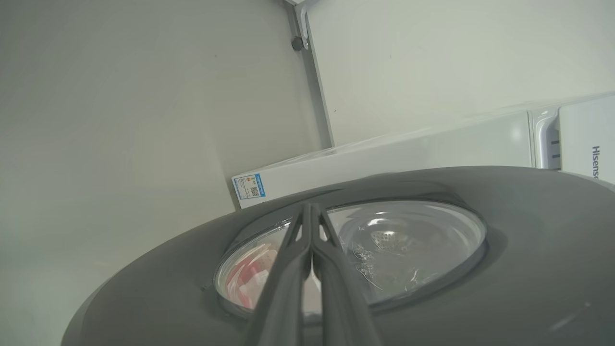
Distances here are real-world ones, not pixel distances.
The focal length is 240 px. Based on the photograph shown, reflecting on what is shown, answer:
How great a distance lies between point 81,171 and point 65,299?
0.216 metres

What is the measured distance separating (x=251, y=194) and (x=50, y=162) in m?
0.384

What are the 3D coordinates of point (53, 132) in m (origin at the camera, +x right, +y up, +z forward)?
(-0.434, 0.087, 0.371)

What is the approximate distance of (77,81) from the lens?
1.339 feet

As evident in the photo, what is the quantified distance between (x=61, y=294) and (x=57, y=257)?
0.061m

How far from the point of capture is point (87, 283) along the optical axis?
1.261ft

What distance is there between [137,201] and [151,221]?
0.166 feet

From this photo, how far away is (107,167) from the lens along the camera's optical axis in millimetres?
438

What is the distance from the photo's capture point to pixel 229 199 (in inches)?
27.13

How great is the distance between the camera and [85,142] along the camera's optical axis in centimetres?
41.0

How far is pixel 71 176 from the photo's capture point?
386 millimetres

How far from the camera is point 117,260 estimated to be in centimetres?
43.1

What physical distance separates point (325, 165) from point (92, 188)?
0.443 meters

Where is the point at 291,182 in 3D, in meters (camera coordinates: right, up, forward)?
(-0.041, 0.003, 0.549)

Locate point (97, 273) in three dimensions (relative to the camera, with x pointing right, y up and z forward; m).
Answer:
(-0.378, -0.160, 0.398)

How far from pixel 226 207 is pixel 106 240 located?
28.2cm

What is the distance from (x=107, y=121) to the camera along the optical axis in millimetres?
447

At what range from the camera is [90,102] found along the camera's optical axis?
424 millimetres
